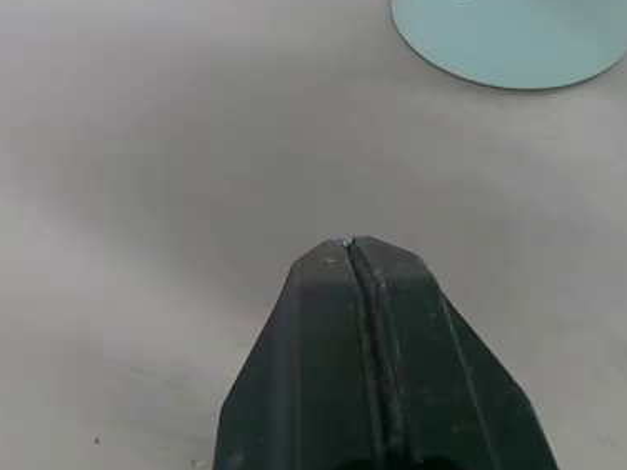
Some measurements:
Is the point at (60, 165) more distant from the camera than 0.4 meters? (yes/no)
No.
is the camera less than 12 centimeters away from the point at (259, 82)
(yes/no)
No.
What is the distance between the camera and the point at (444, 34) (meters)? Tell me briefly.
The distance from the camera to the point at (444, 34) is 0.196 meters.
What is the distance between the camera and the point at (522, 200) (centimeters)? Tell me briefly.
The distance between the lens and the point at (522, 200) is 17.2 centimeters.
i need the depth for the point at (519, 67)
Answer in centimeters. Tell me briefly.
The distance from the camera to the point at (519, 67) is 19.2 centimeters.
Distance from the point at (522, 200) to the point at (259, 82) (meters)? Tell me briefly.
The estimated distance from the point at (522, 200) to the point at (259, 82) is 0.087 meters.
